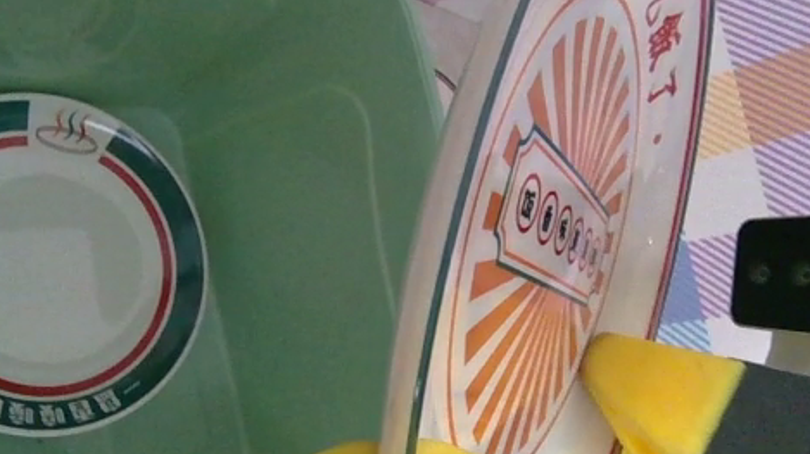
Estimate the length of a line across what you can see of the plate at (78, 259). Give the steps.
Actual size ≈ 18.1 cm
Edges: (51, 95), (106, 424)
Size in the image = √((106 - 51)² + (424 - 95)²) = 334 px
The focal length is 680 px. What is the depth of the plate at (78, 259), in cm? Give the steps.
Distance = focal length × actual size / size in the image = 680 × 18.1 / 334 = 36.9 cm
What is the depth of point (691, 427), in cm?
17.8
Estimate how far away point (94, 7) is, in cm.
29.5
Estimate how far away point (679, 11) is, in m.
0.170
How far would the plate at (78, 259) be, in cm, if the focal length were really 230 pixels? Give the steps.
Distance = focal length × actual size / size in the image = 230 × 18.1 / 334 = 12.5 cm
